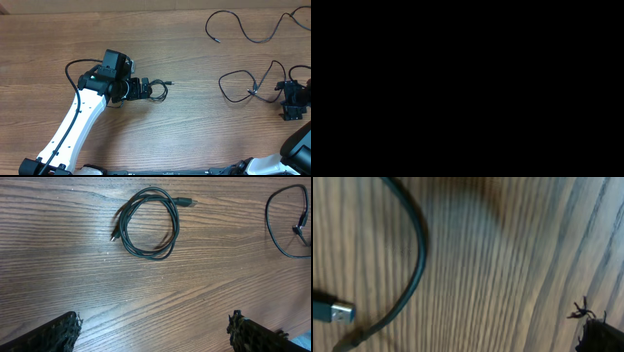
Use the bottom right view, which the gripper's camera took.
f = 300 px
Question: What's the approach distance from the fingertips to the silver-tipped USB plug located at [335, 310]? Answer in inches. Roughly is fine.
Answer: roughly 3 inches

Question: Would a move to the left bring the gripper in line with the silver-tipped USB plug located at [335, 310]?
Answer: yes

